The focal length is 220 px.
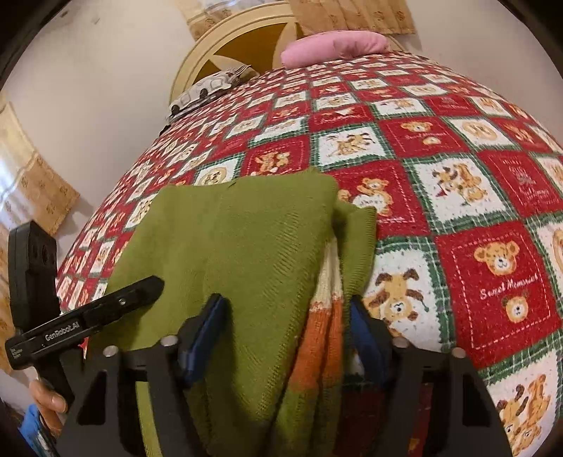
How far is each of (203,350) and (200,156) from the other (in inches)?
13.64

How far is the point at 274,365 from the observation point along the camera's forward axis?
0.252ft

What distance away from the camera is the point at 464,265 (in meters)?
0.09

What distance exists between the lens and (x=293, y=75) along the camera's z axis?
1.957 feet

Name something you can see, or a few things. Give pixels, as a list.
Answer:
- cream arched wooden headboard [225, 46]

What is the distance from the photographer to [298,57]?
65.9cm

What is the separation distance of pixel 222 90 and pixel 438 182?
3.772 feet

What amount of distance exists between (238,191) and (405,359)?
12.8cm

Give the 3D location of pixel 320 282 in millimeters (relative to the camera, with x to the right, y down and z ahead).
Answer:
(17, 19, 96)

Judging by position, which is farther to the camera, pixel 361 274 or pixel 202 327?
pixel 361 274

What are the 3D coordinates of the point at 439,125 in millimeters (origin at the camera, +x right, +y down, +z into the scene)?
(172, -127, 166)

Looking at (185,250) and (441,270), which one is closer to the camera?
(441,270)

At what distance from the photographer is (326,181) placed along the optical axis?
11.8cm

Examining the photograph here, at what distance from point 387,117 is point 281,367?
26.9 cm

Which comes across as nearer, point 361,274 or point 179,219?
point 361,274

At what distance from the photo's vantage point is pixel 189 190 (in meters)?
0.17

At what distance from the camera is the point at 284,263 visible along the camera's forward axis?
0.10m

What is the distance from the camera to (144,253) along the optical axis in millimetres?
148
